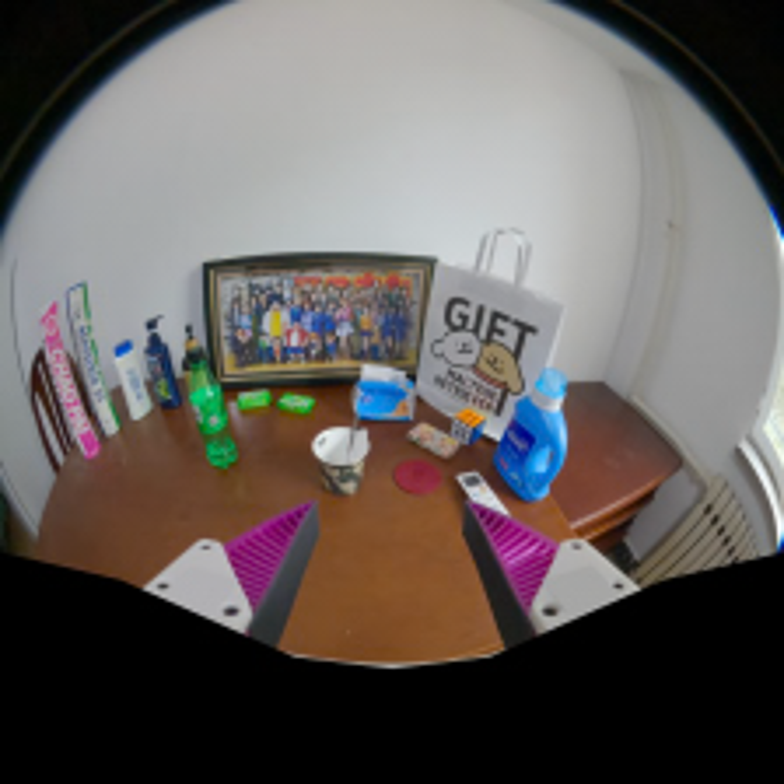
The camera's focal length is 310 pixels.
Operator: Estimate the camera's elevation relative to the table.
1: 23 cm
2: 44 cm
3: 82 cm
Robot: 2
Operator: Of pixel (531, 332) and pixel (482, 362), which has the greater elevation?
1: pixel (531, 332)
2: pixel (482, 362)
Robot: 1
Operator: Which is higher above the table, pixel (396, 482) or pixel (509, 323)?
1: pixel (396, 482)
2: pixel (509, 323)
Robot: 2
